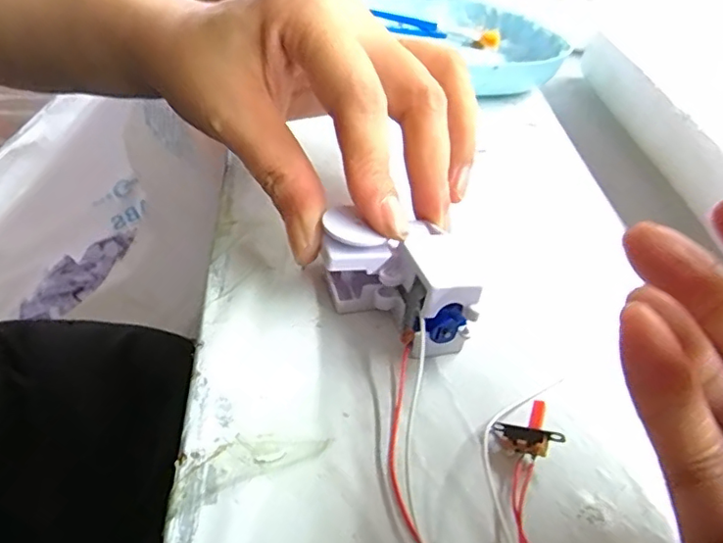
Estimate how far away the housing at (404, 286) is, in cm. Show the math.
Edges: (322, 236), (477, 315)
True span ≈ 5.3 cm
Span in the image = √((477 - 322)² + (315 - 236)²) = 174 px
Focal length ≈ 580 px
Depth = focal length · true span / span in the image = 580 · 5.3 / 174 = 17.7 cm
